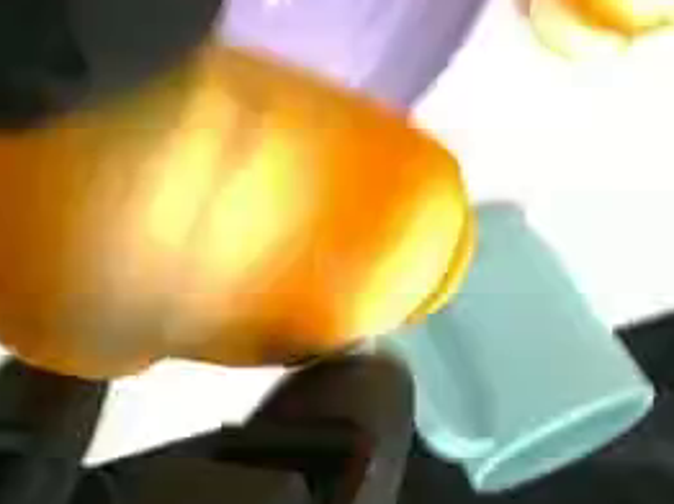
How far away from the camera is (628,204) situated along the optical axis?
49.1 centimetres

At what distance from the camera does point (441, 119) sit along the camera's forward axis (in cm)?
34.9

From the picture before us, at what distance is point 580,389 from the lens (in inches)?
14.88

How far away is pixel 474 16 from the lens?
0.856 feet

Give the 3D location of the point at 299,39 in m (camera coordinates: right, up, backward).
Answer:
(-0.010, 0.054, -0.270)

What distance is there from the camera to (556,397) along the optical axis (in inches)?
14.79

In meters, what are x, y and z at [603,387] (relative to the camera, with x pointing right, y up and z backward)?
(0.097, -0.050, -0.380)

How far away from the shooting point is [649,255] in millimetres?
566

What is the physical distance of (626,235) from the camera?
1.716 ft

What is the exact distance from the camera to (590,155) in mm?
426

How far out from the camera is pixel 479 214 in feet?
1.377

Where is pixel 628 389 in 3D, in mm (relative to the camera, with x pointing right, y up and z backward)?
(108, -52, -386)

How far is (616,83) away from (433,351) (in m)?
0.117
